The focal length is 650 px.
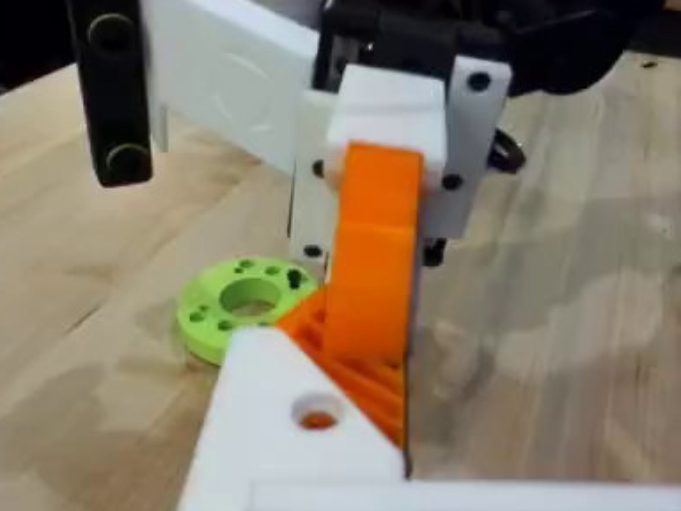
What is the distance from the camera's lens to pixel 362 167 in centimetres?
15.9

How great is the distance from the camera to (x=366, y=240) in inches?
5.97

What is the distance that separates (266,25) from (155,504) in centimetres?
22.5

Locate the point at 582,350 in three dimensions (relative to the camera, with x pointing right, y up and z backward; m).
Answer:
(0.154, -0.060, -0.398)

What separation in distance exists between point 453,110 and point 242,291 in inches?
9.60

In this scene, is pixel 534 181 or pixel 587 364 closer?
pixel 587 364

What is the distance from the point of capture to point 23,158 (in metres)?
0.597

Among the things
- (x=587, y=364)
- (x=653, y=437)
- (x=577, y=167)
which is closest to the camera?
(x=653, y=437)

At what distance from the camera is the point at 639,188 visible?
1.851 ft

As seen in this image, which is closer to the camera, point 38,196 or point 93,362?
point 93,362

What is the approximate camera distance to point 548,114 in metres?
0.696

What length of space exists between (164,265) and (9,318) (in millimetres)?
99

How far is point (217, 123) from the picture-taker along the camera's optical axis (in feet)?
0.909

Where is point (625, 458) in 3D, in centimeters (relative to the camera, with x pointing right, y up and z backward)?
(15.1, -10.8, -33.2)

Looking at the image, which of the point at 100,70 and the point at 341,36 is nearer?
the point at 341,36

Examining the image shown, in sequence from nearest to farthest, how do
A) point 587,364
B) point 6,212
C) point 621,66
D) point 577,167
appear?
point 587,364
point 6,212
point 577,167
point 621,66

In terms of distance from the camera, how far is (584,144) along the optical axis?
636 millimetres

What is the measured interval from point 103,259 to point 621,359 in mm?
358

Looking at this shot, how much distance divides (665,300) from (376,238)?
363 millimetres

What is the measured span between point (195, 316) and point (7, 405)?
107mm

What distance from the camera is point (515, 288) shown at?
17.69 inches

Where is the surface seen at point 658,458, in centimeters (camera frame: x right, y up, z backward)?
(17.0, -10.9, -33.2)

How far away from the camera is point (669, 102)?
733mm
